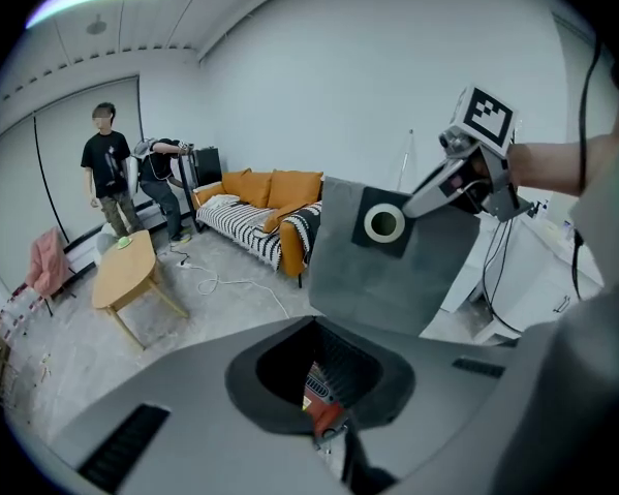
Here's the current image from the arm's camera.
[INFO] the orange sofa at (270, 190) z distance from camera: 139 cm.
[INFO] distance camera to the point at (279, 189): 130 cm.
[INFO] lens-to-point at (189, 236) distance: 175 cm.
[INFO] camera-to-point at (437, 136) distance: 68 cm.
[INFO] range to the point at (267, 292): 112 cm.
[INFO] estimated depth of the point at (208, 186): 167 cm.
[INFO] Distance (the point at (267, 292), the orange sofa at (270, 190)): 91 cm.
